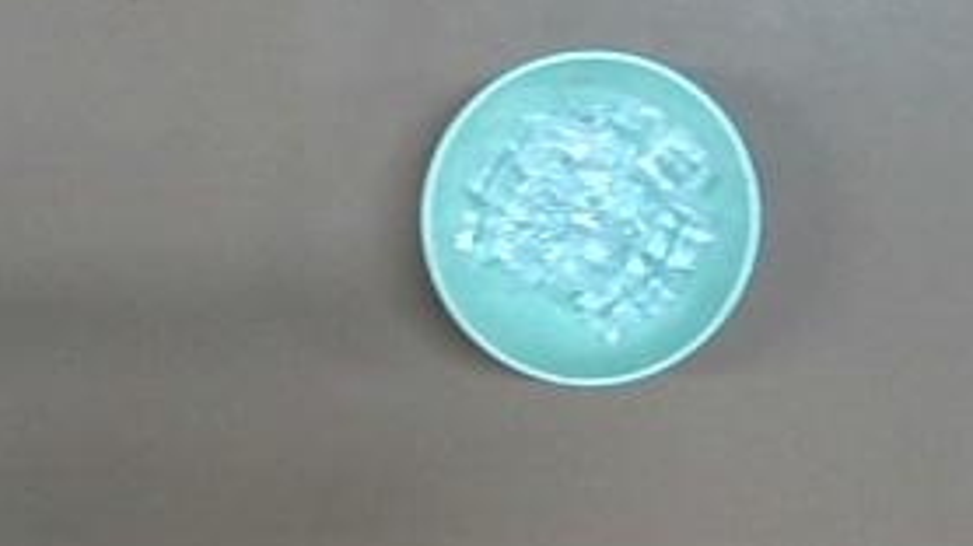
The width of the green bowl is fourteen centimetres.
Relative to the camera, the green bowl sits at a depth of fifty-seven centimetres.
